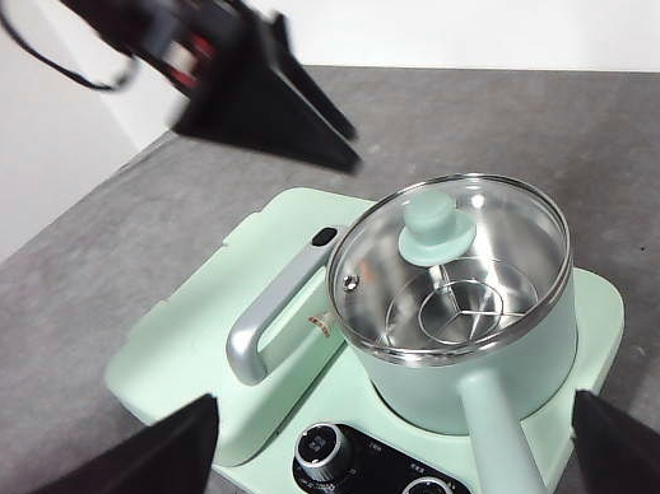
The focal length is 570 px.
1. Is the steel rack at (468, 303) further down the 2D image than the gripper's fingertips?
no
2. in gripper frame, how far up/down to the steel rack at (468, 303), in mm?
down: 84 mm
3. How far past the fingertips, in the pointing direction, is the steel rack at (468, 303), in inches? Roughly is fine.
about 10 in
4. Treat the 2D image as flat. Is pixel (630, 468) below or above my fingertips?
below
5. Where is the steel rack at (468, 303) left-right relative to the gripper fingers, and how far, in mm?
right: 48 mm
